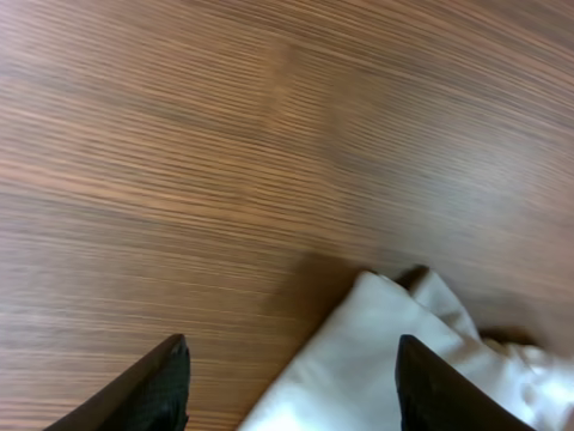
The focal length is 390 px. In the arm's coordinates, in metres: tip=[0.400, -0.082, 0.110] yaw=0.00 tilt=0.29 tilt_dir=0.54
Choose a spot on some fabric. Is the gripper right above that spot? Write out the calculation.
Fabric: at (331, 394)
Where the gripper would land: (236, 211)
Error right in the image ≈ 0.052 m
Error up in the image ≈ -0.114 m
Image right, in the arm's axes = (cos(yaw), sin(yaw)) = (cos(0.00), sin(0.00)) = (1.000, 0.000)
Image up, in the arm's axes = (-sin(yaw), cos(yaw)) = (0.000, 1.000)
Move = error right × image right + error up × image up = 0.052 × (1.000, 0.000) + (-0.114) × (0.000, 1.000) = (0.052, -0.114) m
New position = tip + move = (0.400, -0.082) + (0.052, -0.114) = (0.452, -0.196) m
Distance to move = √(0.052² + (-0.114)²) = 0.125 m
Lined up (within 0.02 m)? 0.125 ≥ 0.02, so no
